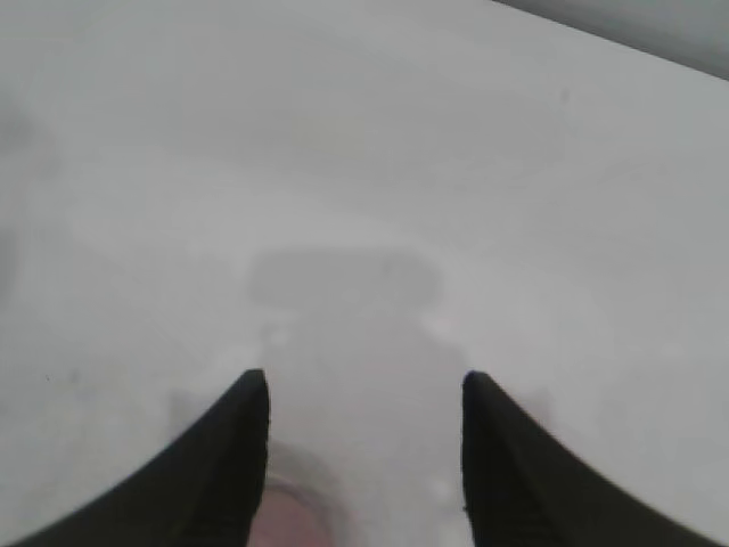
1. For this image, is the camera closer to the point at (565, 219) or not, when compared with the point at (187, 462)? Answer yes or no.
no
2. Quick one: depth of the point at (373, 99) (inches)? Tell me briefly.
10.4 in, roughly.
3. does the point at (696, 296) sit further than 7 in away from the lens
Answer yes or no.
yes
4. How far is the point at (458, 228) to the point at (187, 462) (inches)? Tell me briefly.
I get 7.3 in.
